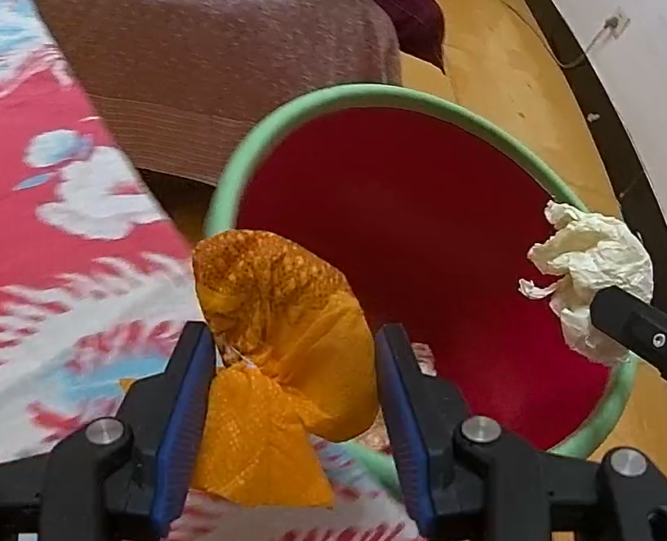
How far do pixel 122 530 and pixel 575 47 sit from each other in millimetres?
1840

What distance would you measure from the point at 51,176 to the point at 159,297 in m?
0.078

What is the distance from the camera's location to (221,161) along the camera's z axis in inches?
26.40

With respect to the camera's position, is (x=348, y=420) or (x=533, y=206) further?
(x=533, y=206)

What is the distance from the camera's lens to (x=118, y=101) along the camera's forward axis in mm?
589

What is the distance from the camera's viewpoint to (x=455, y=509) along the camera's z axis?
0.071 meters

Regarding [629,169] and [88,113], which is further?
[629,169]

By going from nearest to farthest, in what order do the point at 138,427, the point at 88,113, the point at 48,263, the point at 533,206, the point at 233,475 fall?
the point at 138,427 → the point at 233,475 → the point at 48,263 → the point at 88,113 → the point at 533,206

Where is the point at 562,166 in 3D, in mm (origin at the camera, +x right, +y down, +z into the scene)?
(621, -262, 1231)

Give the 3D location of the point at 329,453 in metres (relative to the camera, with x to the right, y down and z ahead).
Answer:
(-0.001, 0.062, 0.163)

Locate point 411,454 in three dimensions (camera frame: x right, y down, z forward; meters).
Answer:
(0.014, 0.032, 0.083)

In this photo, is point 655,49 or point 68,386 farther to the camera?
point 655,49

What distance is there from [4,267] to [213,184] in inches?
21.77

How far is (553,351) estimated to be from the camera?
31.6 centimetres

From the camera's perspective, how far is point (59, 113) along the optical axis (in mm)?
211

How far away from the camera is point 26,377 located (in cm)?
14.8

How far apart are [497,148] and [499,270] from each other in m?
0.096

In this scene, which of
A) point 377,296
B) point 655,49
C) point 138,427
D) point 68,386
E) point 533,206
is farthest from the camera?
point 655,49

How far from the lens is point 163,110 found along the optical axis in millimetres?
603

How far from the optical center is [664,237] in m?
1.036

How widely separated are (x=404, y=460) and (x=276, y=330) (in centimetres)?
4.5

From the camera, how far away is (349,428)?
11.7 centimetres

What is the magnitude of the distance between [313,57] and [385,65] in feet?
0.357
